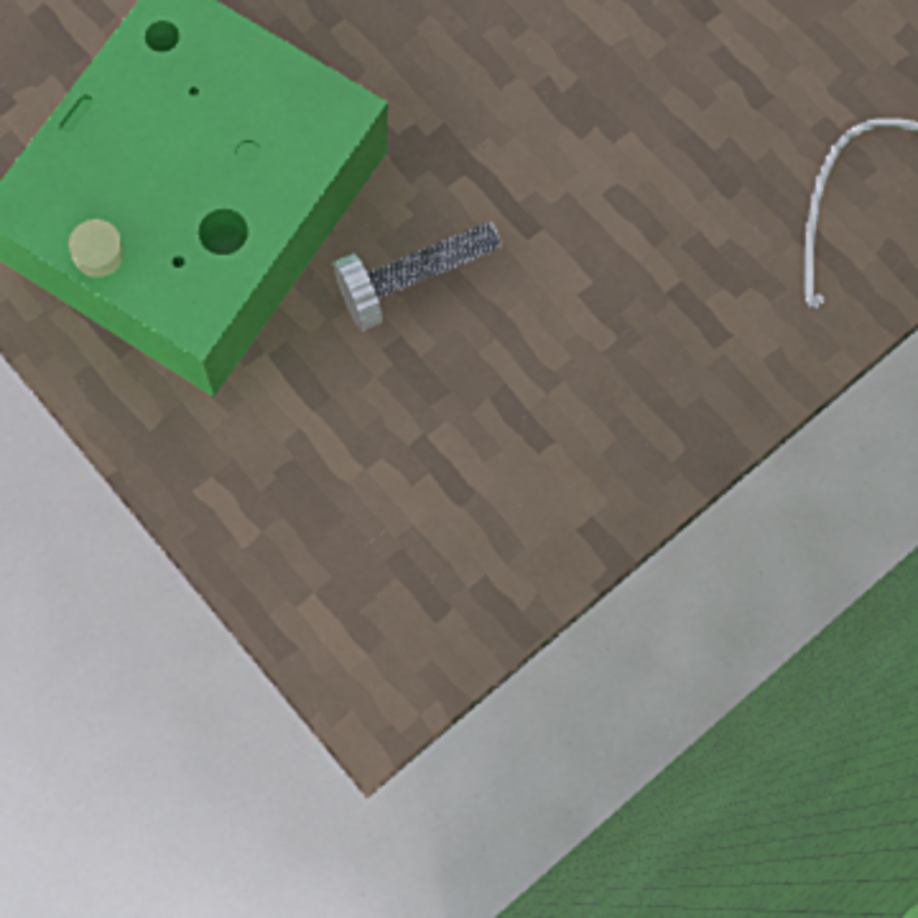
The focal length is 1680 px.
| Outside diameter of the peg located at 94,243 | 3.1cm |
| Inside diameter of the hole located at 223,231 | 3.1cm |
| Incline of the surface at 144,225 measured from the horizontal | 0 deg |
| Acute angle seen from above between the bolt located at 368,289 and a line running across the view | 25 deg |
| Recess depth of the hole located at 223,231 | 3.8cm |
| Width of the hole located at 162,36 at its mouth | 2.3cm |
